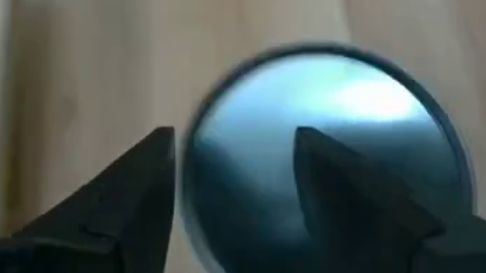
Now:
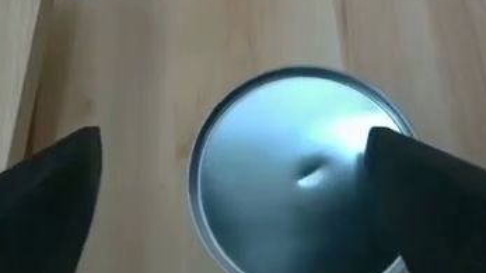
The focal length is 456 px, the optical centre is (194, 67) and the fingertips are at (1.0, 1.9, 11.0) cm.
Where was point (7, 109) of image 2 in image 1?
out of view
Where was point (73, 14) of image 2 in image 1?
[46, 11]
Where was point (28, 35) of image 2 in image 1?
out of view
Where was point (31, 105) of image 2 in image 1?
[11, 113]
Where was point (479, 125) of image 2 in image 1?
out of view
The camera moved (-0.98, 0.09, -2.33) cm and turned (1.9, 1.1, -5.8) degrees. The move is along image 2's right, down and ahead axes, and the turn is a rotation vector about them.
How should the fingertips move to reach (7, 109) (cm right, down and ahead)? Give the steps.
In image 1: out of view, so can't triangulate
Depth by eye ≈ 22.7 cm
Right of the camera = (x − centre x) × depth ÷ focal length = (7 − 194) × 22.7 ÷ 456 = -9.3 cm
Down from the camera = (y − centre y) × depth ÷ focal length = (109 − 67) × 22.7 ÷ 456 = 2.1 cm
Offset = (right, down, depth) − fingertips = (-9.3, 2.1, 22.7) − (1.0, 1.9, 11.0) = (-10.3, 0.2, 11.7) cm
Is that point where the fingertips would close? no
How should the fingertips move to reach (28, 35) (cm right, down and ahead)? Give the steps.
In image 1: out of view, so can't triangulate
Depth by eye ≈ 23.6 cm
Right of the camera = (x − centre x) × depth ÷ focal length = (28 − 194) × 23.6 ÷ 456 = -8.6 cm
Down from the camera = (y − centre y) × depth ÷ focal length = (35 − 67) × 23.6 ÷ 456 = -1.7 cm
Offset = (right, down, depth) − fingertips = (-8.6, -1.7, 23.6) − (1.0, 1.9, 11.0) = (-9.6, -3.6, 12.6) cm
Is that point where the fingertips would close? no
